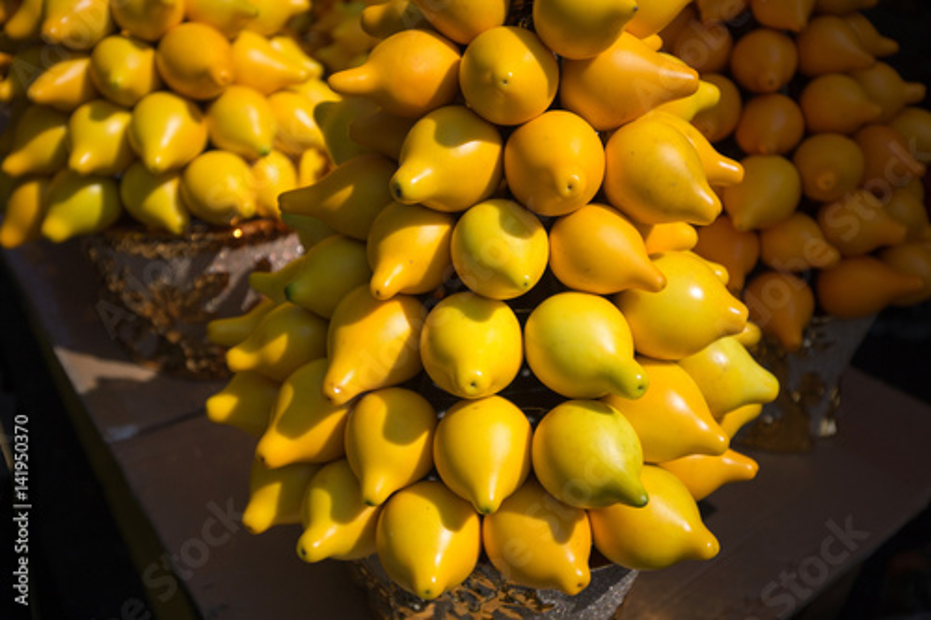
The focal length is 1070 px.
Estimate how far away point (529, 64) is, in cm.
45.4
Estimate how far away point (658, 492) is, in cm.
48.5
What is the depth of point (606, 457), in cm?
45.4
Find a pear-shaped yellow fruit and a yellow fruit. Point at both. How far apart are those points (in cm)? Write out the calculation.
Pear-shaped yellow fruit: pixel (654, 527), depth ~ 47.6 cm
Yellow fruit: pixel (622, 82), depth ~ 46.4 cm
Gap across the image ~ 19.7 cm
Depth gap = 47.6 - 46.4 = 1.2 cm
Straight-line distance = sqrt(gap across the image**2 + depth gap**2) = sqrt(19.7**2 + 1.2**2) = 19.7 cm
